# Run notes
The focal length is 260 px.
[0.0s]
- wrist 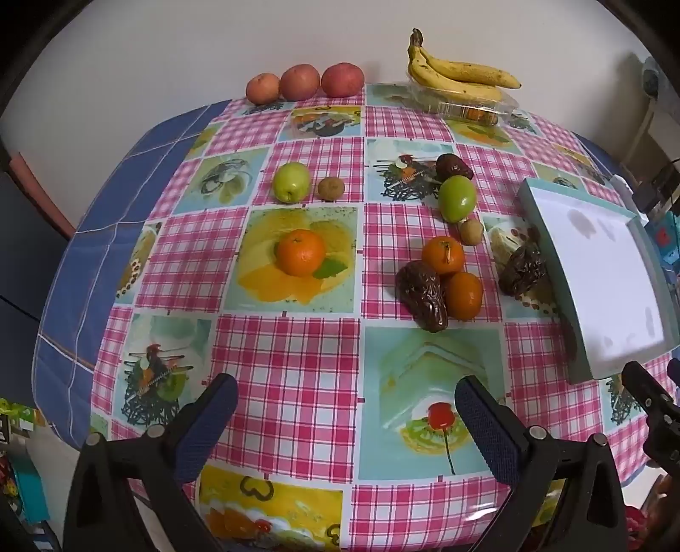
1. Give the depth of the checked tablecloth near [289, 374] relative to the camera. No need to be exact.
Depth: 0.18 m.
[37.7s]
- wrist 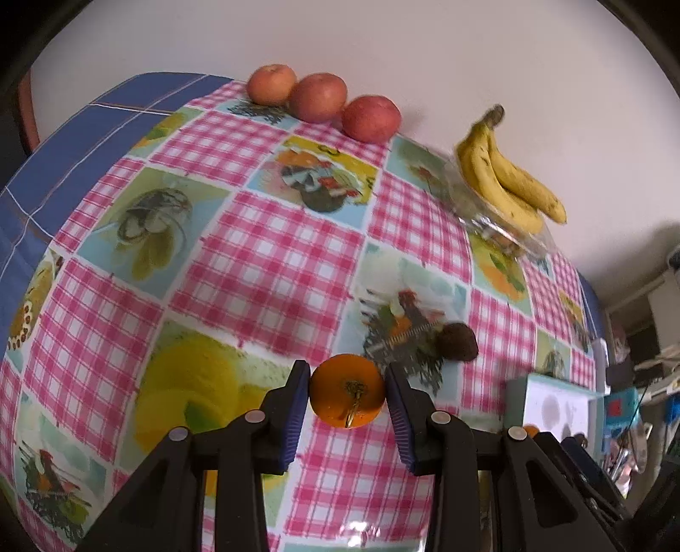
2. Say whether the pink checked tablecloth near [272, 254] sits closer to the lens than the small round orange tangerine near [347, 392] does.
no
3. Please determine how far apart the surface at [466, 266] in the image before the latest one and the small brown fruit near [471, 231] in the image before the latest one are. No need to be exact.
Somewhere around 0.03 m.
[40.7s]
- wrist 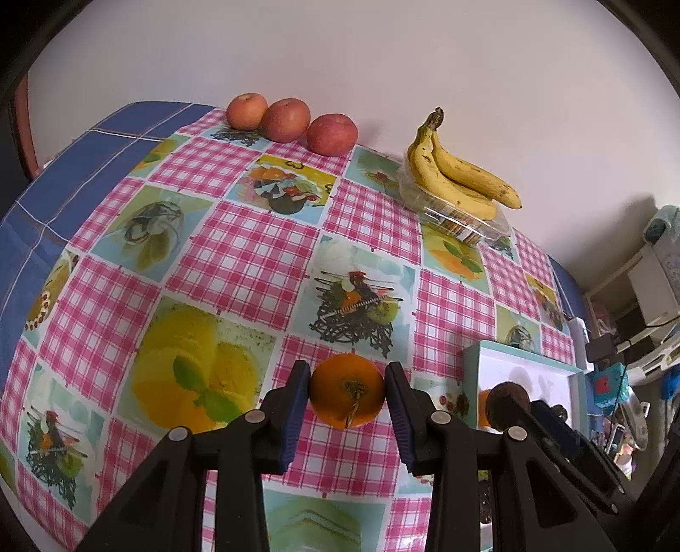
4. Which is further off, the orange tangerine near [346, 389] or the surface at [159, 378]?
It's the surface at [159, 378].
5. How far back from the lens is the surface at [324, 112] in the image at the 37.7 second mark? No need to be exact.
I'd estimate 0.27 m.
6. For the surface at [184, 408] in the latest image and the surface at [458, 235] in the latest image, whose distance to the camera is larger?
The surface at [458, 235] in the latest image is more distant.
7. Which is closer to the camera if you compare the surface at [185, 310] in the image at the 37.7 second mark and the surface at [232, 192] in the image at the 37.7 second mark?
Should be the surface at [185, 310] in the image at the 37.7 second mark.
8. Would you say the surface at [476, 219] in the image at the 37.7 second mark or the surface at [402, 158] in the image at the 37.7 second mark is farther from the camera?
It's the surface at [402, 158] in the image at the 37.7 second mark.
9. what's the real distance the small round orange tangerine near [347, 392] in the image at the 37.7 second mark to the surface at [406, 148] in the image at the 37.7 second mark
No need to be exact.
They're about 0.36 m apart.
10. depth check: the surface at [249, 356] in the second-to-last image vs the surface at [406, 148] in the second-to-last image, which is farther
The surface at [406, 148] in the second-to-last image lies farther out.
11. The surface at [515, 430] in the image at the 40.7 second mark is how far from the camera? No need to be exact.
0.06 m, roughly.
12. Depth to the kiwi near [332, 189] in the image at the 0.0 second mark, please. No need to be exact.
Somewhere near 0.23 m.
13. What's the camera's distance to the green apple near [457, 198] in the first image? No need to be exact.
About 0.21 m from the camera.
